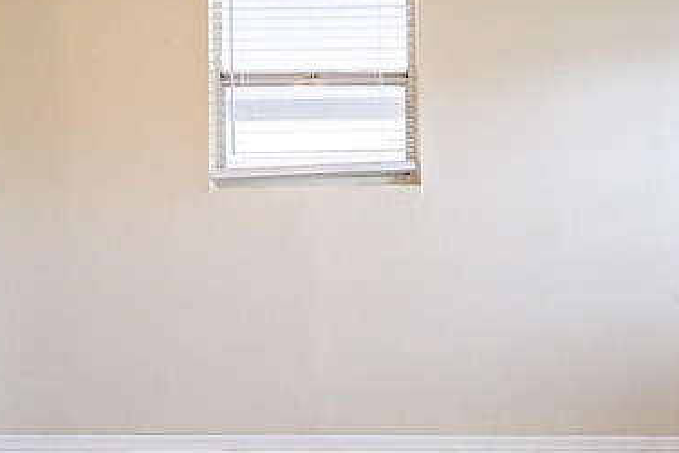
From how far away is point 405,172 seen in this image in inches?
128

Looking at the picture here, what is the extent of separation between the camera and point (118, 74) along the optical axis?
3.12 metres

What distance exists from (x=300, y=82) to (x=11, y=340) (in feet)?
5.30

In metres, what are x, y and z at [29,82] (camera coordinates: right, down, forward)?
(-1.29, -0.60, 3.11)

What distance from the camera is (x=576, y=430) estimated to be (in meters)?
3.26

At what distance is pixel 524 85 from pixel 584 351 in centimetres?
112

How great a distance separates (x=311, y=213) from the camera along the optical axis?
10.5 ft

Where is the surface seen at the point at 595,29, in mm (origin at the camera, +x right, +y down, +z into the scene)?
(1052, -815, 3212)

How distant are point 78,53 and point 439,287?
5.85ft

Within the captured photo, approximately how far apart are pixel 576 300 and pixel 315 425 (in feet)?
3.91

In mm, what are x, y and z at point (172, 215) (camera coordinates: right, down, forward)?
(-692, -45, 3158)

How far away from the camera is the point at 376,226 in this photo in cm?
321

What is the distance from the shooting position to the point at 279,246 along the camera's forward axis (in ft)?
10.5

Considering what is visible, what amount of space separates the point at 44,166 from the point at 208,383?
44.4 inches

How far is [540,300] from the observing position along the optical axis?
10.6 feet

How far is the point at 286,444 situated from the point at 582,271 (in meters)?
1.41

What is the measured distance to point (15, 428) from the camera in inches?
125

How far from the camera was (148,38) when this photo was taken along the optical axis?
10.2ft
